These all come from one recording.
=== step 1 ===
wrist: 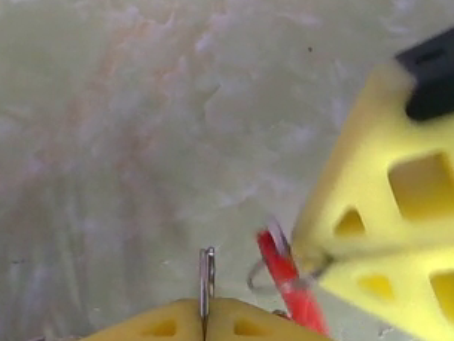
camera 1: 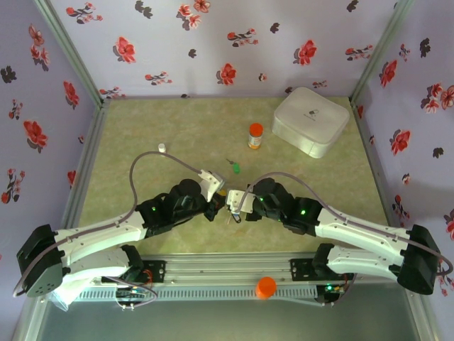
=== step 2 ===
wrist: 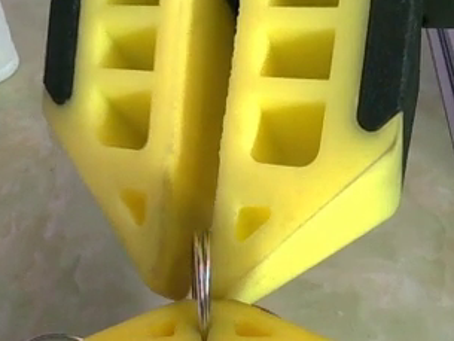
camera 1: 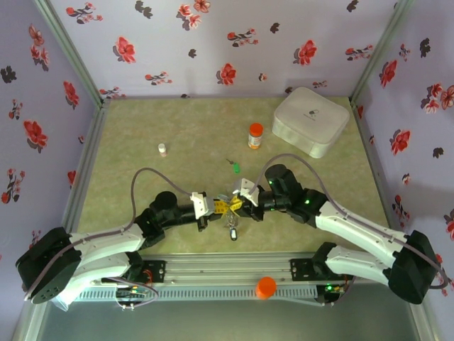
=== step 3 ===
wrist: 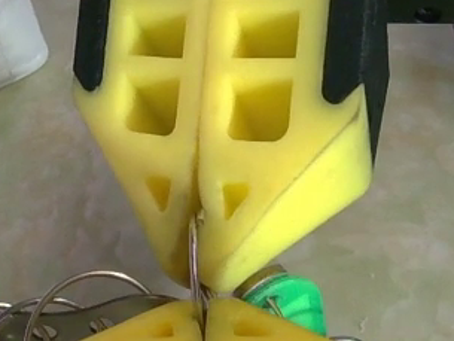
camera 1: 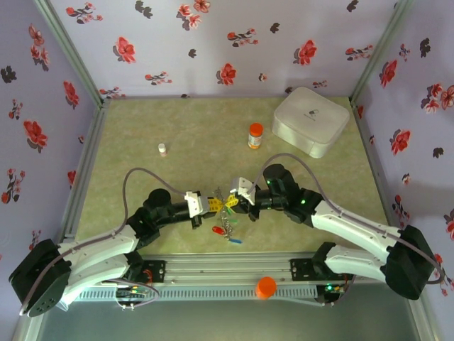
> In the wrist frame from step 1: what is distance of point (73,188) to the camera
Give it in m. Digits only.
0.279
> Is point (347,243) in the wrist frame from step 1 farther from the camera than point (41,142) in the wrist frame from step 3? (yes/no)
No
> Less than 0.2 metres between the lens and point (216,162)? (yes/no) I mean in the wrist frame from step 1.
No
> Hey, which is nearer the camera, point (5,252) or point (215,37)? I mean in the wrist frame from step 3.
point (215,37)
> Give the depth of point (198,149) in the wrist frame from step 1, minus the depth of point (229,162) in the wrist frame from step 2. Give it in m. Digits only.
0.214
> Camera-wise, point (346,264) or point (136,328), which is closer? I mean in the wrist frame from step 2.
point (136,328)
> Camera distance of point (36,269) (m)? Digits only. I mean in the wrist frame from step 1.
0.257
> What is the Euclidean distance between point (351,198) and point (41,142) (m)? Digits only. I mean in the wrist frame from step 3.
0.375
